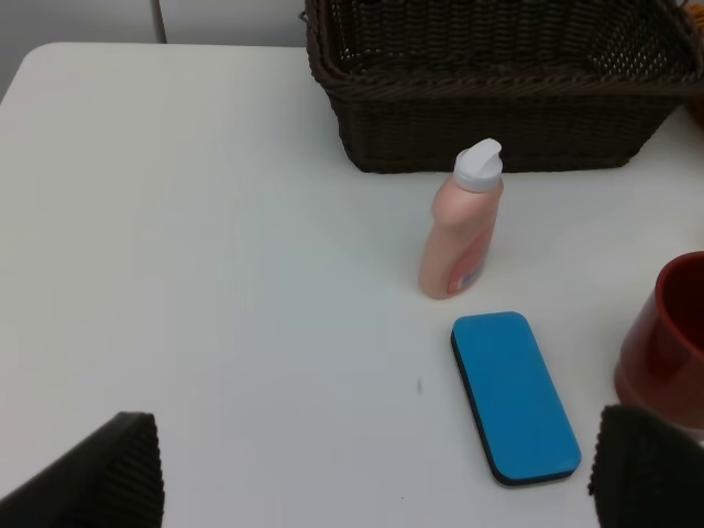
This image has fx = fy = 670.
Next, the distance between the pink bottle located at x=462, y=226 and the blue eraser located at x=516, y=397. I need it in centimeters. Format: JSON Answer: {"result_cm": 11.0}
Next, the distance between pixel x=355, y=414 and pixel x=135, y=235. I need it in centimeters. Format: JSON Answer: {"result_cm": 21.3}
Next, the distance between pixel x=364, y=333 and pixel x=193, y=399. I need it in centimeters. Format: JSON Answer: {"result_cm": 11.9}
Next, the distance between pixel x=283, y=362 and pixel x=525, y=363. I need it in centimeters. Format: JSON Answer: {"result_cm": 15.5}
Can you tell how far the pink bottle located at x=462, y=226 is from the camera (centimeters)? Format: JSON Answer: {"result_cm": 41.2}
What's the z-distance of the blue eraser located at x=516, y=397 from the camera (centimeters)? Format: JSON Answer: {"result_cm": 41.0}
